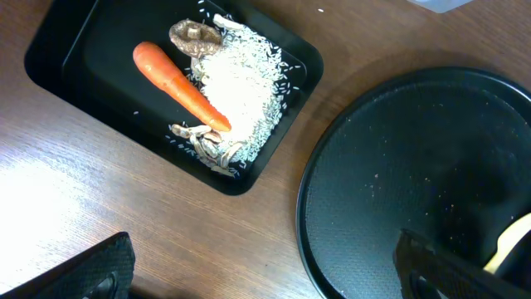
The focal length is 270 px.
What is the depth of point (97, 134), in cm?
32.4
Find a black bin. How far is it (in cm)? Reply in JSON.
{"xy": [50, 57], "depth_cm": 29.3}
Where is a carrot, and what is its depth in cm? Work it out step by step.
Location: (179, 85)
Edge pixels: (137, 46), (220, 130)
Apparent size = sqrt((220 - 137)^2 + (130 - 46)^2) = 118 px
True size ≈ 12.6 cm
Distance from the camera = focal length * true size / apparent size = 270 * 12.6 / 118 = 28.8 cm
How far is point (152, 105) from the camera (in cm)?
32.1
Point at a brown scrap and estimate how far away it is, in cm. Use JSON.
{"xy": [193, 35], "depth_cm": 29.1}
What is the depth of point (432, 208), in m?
0.359
